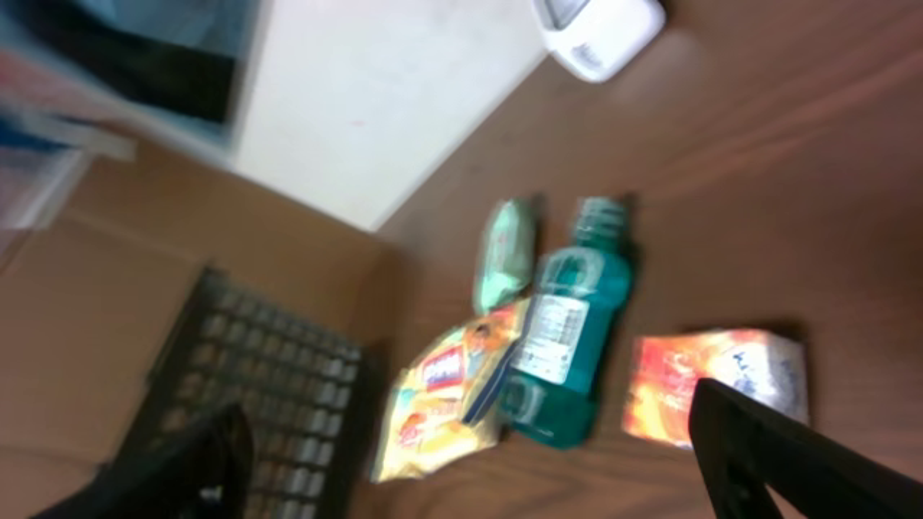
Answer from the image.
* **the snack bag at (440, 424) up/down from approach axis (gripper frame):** down 0.214 m
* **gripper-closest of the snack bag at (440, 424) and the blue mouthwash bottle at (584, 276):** the blue mouthwash bottle
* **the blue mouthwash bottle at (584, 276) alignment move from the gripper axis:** right 0.082 m, down 0.068 m
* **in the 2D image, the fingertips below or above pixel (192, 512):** above
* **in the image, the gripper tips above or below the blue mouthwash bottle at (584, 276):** below
